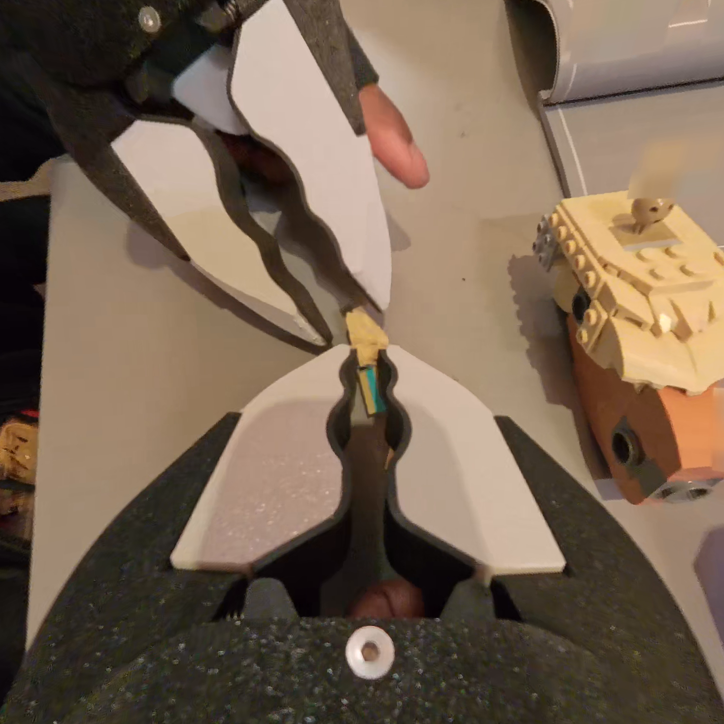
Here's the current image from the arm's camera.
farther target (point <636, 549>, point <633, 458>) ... point <633, 458>
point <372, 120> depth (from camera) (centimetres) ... 14.7
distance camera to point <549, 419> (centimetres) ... 15.3
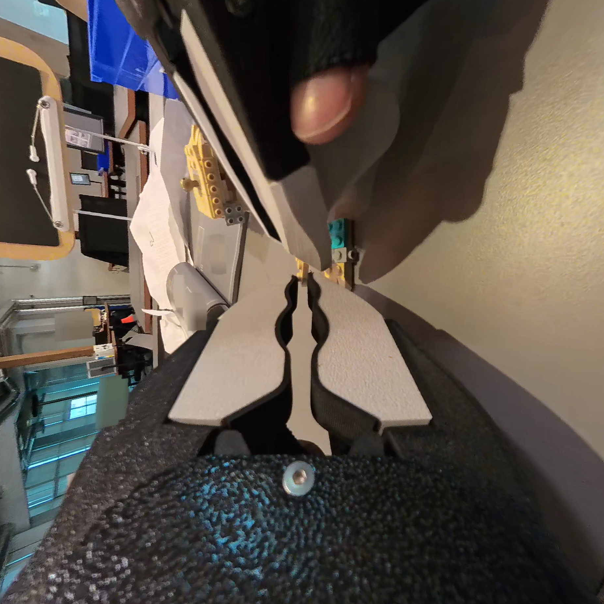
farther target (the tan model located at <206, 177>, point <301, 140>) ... tan model located at <206, 177>
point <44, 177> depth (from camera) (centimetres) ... 46.9
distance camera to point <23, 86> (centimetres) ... 42.0
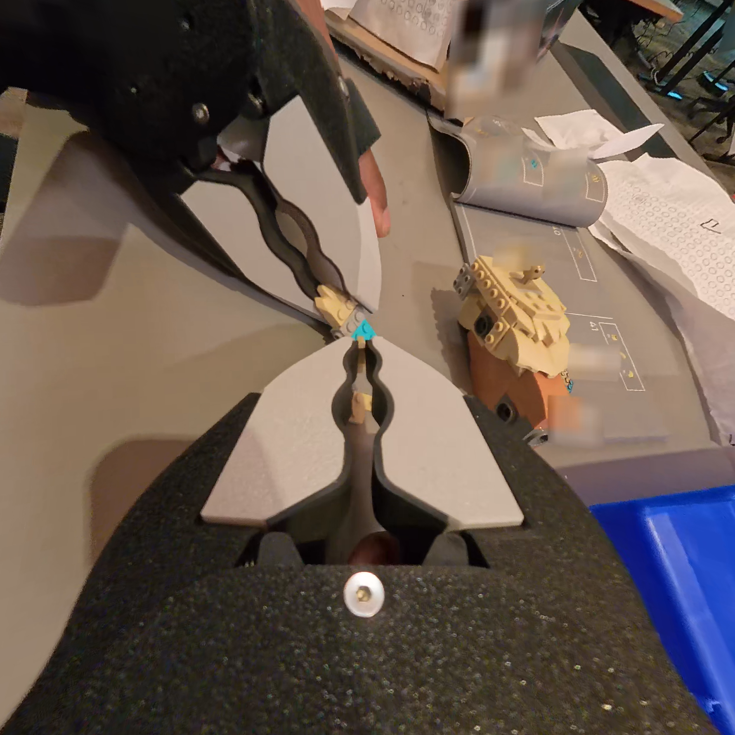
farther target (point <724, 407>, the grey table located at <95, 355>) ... point <724, 407>
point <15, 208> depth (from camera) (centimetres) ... 15.8
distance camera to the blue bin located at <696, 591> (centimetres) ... 12.7
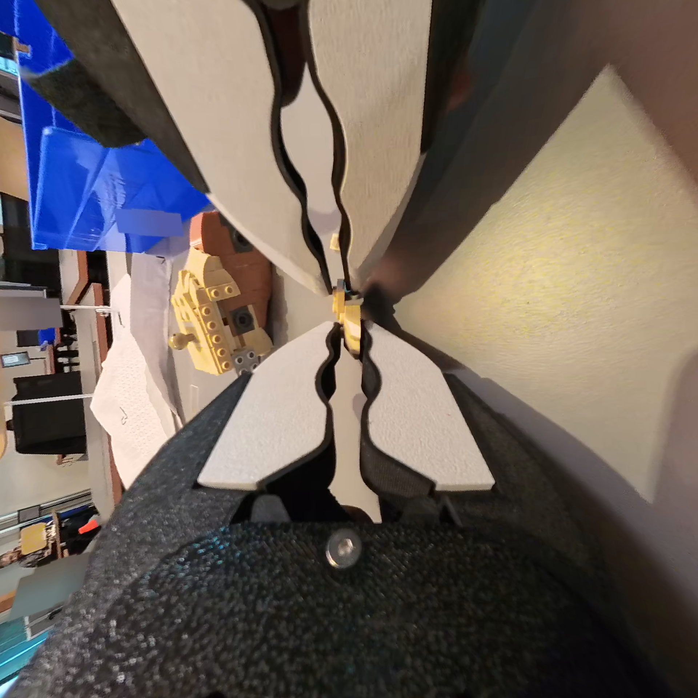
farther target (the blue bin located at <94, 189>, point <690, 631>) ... blue bin located at <94, 189>
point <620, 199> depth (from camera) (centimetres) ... 8.5
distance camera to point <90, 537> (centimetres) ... 404.4
